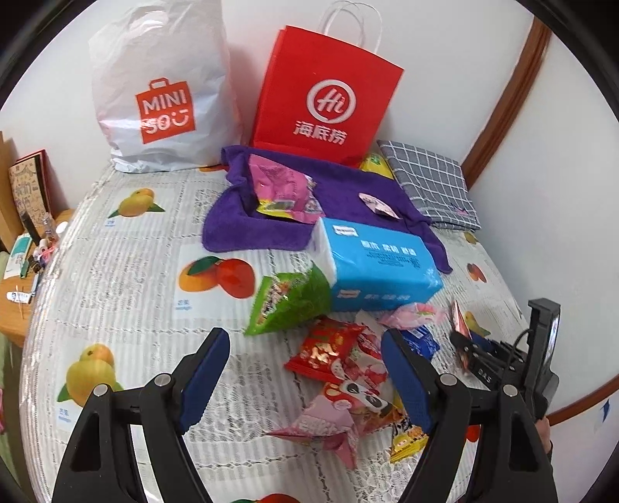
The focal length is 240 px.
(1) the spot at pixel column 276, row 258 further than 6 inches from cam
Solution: yes
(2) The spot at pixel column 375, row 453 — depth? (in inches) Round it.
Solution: about 6 inches
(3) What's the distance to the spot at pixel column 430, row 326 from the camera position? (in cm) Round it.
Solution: about 28 centimeters
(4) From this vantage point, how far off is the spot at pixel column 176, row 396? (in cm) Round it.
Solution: about 6 centimeters
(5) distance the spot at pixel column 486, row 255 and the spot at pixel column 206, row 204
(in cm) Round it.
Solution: about 65 centimeters
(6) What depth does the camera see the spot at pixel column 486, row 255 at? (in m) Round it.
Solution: about 0.50 meters
